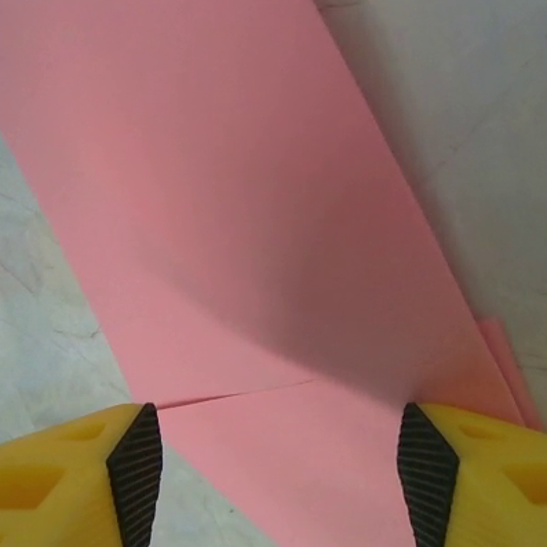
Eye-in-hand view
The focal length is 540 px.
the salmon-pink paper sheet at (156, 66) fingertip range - 7.3 centimetres
